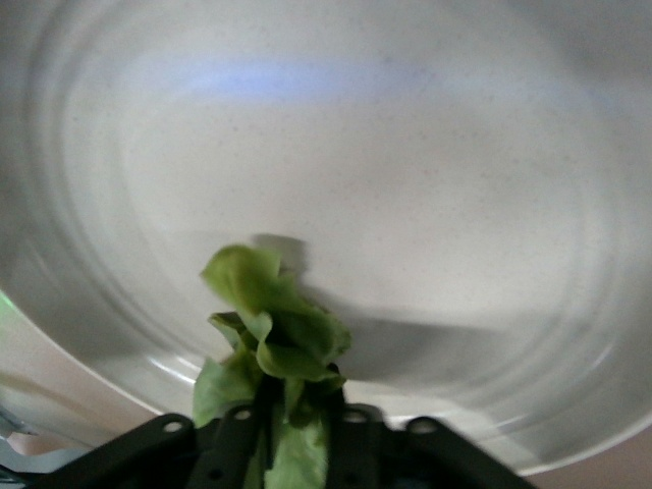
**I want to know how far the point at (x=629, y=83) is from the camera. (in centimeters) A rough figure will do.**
7 cm

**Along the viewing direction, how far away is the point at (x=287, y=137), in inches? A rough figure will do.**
4 in

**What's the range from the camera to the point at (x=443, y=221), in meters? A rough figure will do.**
0.10 m

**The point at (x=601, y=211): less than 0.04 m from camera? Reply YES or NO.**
NO

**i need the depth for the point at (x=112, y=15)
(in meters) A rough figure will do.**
0.08 m

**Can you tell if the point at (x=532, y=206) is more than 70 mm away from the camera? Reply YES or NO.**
YES

